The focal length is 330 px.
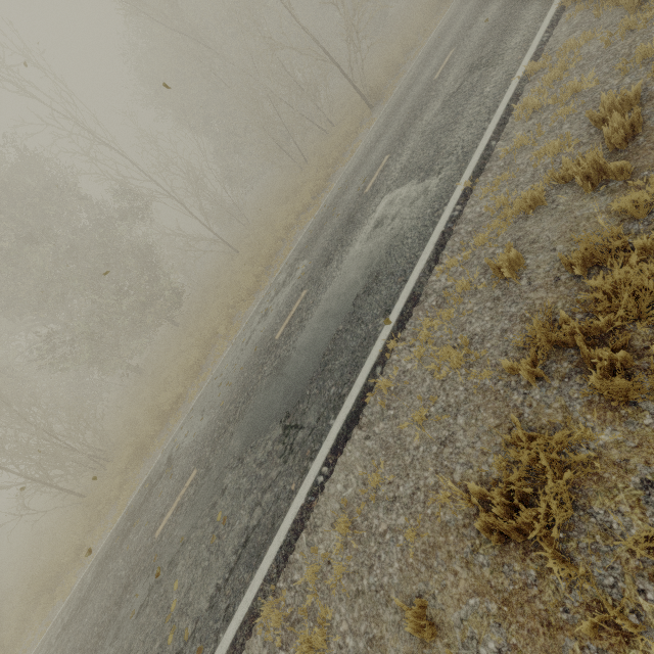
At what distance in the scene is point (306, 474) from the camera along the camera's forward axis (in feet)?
15.8

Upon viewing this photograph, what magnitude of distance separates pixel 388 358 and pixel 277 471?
2567 millimetres

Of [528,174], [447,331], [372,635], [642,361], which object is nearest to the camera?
[642,361]

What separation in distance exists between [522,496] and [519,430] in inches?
20.8

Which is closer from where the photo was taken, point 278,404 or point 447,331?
point 447,331

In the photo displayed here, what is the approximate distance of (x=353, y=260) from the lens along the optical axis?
24.8ft

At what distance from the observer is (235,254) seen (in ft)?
69.1

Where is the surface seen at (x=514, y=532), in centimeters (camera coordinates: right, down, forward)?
(151, 166, 263)

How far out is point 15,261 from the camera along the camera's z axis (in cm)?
1493

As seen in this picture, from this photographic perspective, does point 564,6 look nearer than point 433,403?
No

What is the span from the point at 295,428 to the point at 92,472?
14.7 m

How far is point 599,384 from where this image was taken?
2711mm

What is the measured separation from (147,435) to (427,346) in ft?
39.6

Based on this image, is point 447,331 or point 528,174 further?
point 528,174

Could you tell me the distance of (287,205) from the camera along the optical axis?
17.5 meters

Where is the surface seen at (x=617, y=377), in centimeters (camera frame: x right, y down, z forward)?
(222, 39, 249)

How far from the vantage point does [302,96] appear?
1952 centimetres

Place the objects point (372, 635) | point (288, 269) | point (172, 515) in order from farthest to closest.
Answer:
point (288, 269) > point (172, 515) > point (372, 635)

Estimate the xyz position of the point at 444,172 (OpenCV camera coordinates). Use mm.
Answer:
(2445, -3235, 6832)

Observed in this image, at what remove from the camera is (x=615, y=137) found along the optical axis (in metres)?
4.00

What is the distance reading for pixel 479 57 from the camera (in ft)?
29.1

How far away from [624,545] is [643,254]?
8.54 feet

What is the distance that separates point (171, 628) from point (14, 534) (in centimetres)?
3148
